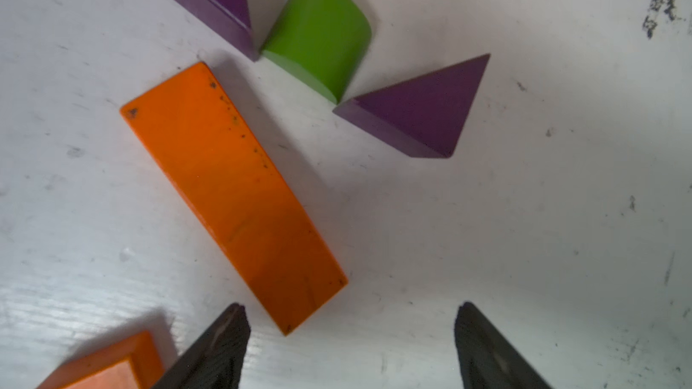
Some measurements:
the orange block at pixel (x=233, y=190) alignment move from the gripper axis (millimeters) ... left by 41 and up by 35
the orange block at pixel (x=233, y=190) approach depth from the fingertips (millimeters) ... 18
